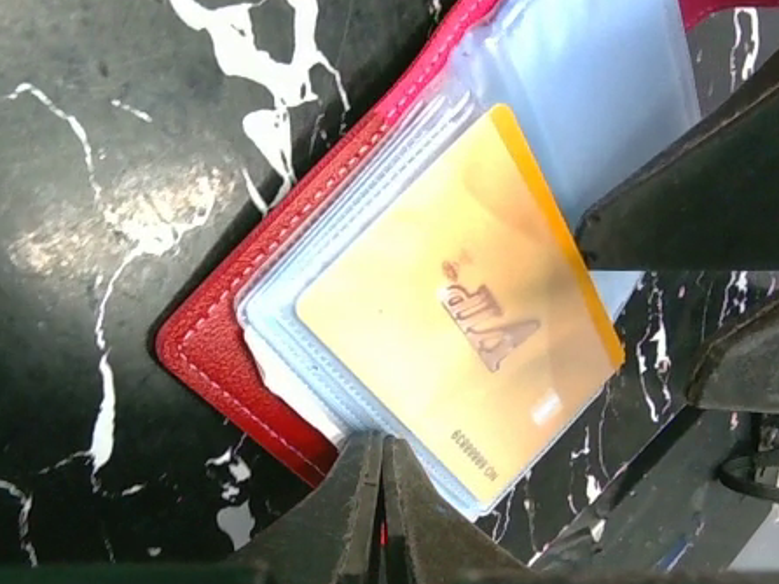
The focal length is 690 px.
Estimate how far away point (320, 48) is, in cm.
12.0
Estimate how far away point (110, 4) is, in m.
0.10
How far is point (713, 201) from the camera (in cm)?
15.4
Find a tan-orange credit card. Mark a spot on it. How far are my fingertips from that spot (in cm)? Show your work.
Where the fingertips would meet: at (380, 451), depth: about 14.9 cm
Tan-orange credit card: at (461, 308), depth: about 13.9 cm
Forward = object depth - fingertip depth = 13.9 - 14.9 = -1.0 cm
Right of the fingertips: about 1.7 cm
Down from the fingertips: about -3.0 cm
Straight-line distance = sqrt(forward^2 + right^2 + down^2) = sqrt((-1.0)^2 + 1.7^2 + (-3.0)^2) = 3.6 cm
